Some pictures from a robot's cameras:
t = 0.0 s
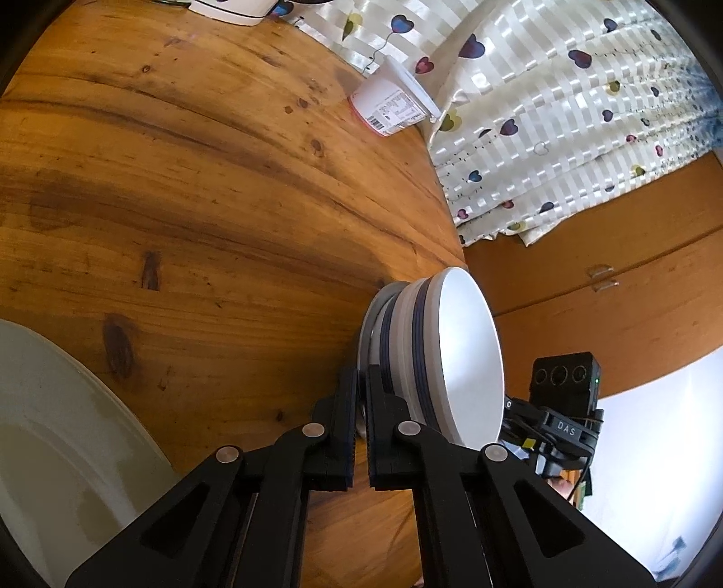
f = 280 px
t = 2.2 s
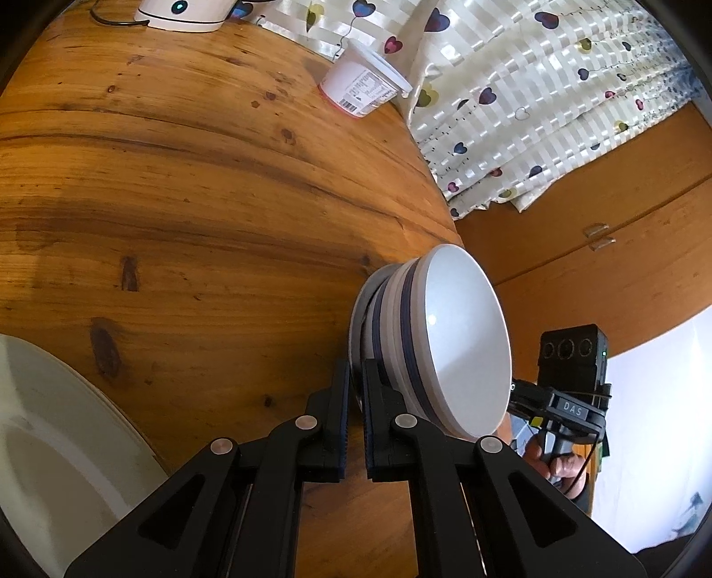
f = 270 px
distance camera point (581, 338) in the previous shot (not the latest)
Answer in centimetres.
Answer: 73.1 centimeters.
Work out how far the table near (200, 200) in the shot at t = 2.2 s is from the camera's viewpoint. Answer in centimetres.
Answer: 13.9 centimeters.
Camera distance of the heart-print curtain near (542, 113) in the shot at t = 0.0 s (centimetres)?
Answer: 54.5 centimeters.
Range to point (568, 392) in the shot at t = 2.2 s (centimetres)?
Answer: 19.6 centimeters.
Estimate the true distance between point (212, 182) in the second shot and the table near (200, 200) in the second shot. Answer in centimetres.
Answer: 1.8 centimeters.
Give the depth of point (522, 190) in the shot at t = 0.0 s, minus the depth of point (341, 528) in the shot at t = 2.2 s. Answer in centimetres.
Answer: 65.2 centimeters.
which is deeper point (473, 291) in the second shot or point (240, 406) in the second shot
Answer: Point (473, 291) in the second shot.
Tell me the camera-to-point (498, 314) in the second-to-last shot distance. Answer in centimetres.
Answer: 96.8 centimeters.
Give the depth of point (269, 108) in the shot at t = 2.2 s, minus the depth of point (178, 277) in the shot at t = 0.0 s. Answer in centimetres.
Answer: 10.0 centimeters.
